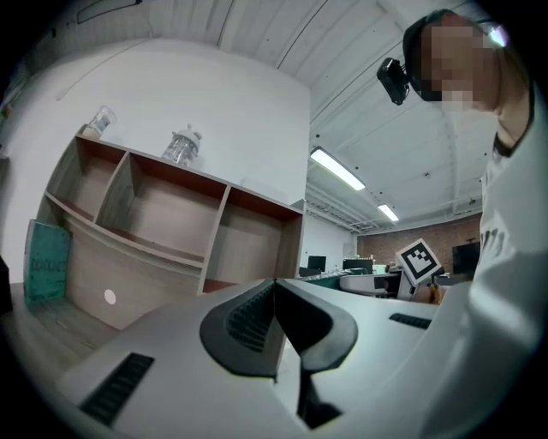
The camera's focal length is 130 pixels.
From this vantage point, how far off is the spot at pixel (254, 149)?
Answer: 54.3 centimetres
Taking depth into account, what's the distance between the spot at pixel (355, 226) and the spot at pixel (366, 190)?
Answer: 255.0 centimetres
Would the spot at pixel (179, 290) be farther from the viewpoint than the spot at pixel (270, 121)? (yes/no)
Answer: No
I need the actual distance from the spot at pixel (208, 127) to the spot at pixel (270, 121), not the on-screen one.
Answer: 35.1 centimetres
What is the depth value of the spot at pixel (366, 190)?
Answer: 271.9 centimetres
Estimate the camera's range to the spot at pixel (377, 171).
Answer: 207.6 centimetres
